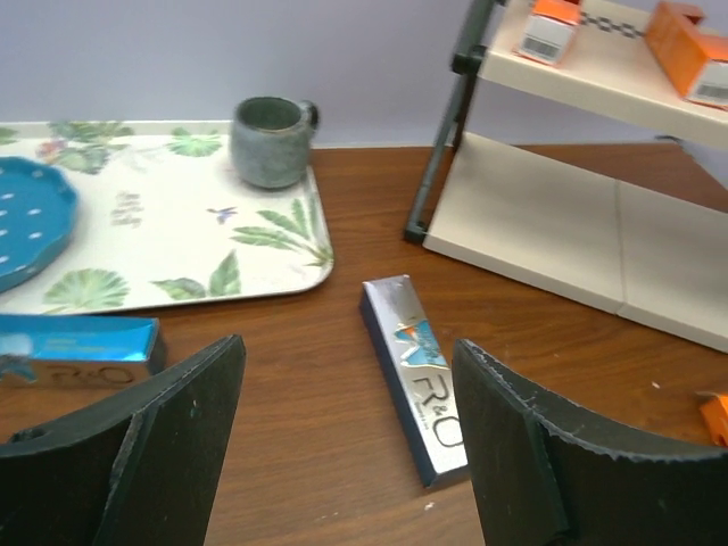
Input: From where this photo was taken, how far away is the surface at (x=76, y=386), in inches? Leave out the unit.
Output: 14.3
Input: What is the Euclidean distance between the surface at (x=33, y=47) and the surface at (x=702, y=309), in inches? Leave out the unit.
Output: 31.9
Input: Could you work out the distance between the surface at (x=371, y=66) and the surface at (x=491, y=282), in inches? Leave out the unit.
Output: 13.0
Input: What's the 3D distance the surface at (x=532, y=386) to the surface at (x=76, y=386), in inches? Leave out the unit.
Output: 15.3
